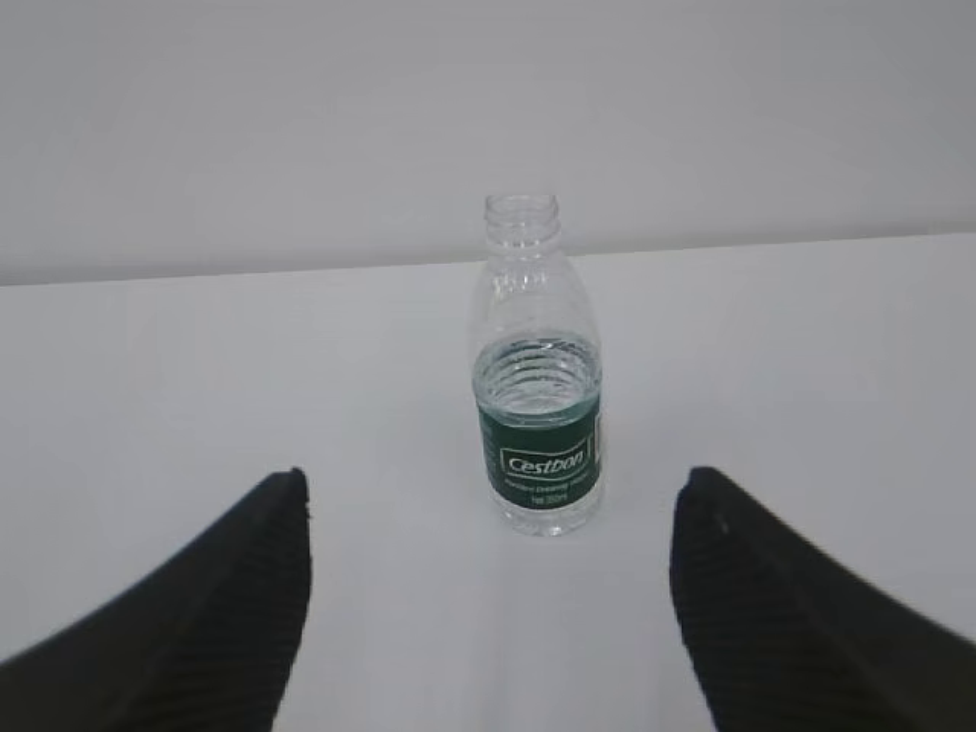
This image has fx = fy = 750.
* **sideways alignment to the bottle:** Right: 2.7 centimeters.
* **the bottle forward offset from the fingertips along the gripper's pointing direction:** 18.9 centimeters.
